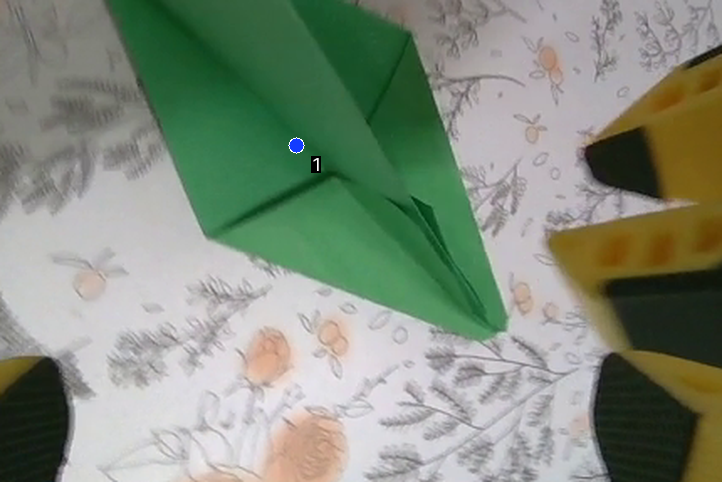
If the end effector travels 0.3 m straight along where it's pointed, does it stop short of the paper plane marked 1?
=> No.
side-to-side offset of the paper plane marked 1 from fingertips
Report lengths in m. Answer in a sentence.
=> The side offset from the fingertips to the paper plane marked 1 works out to 0.010 m left.
